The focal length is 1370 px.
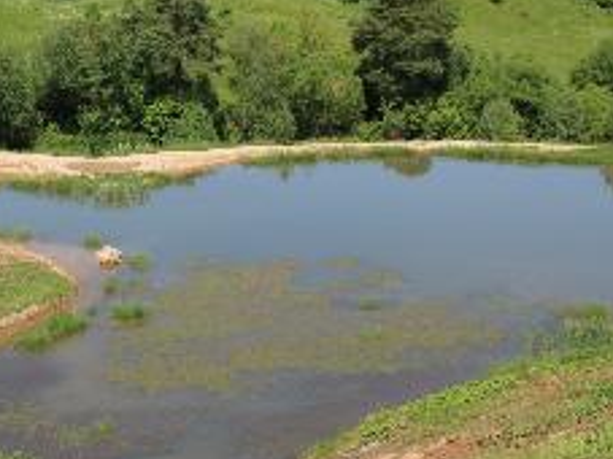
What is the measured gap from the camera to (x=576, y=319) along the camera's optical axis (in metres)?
46.8

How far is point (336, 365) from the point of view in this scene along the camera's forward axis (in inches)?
1636

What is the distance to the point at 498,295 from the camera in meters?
50.4

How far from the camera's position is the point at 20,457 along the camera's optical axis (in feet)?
101

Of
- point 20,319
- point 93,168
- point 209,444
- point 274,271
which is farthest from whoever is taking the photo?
point 93,168

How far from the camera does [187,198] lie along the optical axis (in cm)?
6931

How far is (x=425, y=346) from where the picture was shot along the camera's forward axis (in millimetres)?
43760

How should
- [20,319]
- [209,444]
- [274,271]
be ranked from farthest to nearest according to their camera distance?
[274,271] → [20,319] → [209,444]

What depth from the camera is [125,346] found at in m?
43.0

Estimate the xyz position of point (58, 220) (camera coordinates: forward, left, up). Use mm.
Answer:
(62809, 11519, 448)

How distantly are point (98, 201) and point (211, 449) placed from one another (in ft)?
116

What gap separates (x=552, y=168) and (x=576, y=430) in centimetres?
5175

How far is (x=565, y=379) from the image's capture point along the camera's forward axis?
121 ft

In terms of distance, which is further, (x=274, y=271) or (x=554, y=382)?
(x=274, y=271)

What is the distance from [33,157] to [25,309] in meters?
34.0

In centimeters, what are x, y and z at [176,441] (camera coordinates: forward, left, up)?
(3505, 333, -546)

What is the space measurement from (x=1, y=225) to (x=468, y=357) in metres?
26.4

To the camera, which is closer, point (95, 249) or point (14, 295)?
point (14, 295)

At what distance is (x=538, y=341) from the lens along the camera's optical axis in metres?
44.1

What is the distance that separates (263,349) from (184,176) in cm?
3378

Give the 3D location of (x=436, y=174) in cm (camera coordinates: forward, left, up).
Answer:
(7924, -726, 313)

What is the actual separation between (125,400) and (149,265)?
16.0m

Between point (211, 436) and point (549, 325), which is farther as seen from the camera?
point (549, 325)
